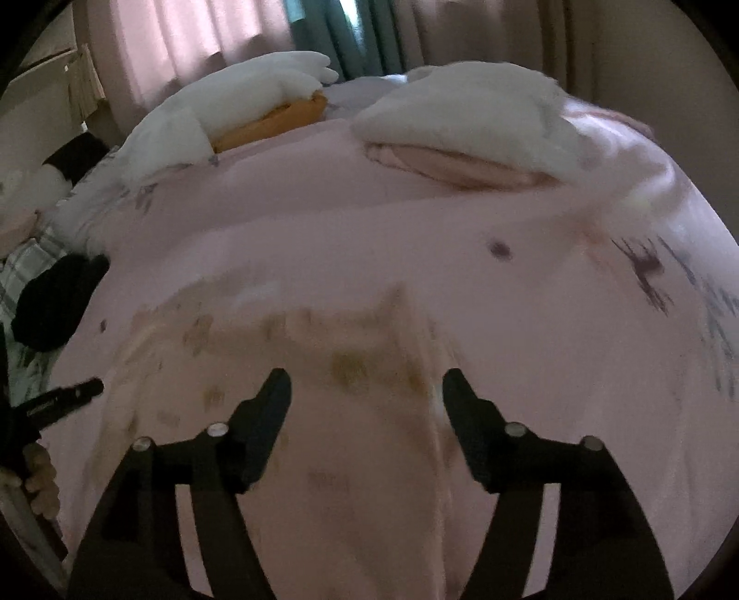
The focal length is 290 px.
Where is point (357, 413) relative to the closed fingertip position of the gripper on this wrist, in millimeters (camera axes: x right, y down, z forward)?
(-10, 41, 58)

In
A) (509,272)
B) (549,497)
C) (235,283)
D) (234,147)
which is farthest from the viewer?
(234,147)

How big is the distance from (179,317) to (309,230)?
0.194 m

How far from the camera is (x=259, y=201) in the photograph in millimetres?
385

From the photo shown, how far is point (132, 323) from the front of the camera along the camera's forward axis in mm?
307

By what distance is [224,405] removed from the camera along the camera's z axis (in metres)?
0.206

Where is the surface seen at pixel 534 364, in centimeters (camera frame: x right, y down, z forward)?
(12.2, 4.6, 18.3)

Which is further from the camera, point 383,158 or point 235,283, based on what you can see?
point 383,158

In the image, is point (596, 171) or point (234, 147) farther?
point (234, 147)

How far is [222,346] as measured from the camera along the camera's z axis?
0.248 metres

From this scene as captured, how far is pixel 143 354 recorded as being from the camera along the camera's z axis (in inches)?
10.41

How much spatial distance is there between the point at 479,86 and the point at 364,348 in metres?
0.351

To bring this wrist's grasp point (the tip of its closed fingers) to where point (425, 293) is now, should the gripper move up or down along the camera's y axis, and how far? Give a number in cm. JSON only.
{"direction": "up", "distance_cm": 4.4}

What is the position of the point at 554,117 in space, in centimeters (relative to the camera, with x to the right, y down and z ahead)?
(21.5, -21.6, 22.4)

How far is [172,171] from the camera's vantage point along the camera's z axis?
422 millimetres

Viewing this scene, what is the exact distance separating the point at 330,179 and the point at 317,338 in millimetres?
235

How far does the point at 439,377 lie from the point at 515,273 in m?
0.127

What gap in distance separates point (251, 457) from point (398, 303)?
7.41 inches

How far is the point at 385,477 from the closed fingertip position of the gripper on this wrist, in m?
0.078

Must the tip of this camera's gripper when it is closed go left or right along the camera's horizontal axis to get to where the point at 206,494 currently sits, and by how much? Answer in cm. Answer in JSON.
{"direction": "left", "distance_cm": 4.2}

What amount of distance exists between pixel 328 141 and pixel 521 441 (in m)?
0.442

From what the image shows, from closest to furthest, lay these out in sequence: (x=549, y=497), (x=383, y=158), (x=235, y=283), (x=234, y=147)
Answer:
(x=549, y=497)
(x=235, y=283)
(x=383, y=158)
(x=234, y=147)

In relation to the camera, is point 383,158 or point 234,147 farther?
point 234,147

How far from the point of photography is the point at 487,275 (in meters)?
0.246

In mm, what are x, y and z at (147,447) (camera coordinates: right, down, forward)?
(-71, 46, 61)

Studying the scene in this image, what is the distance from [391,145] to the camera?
1.079 ft

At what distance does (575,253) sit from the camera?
235mm
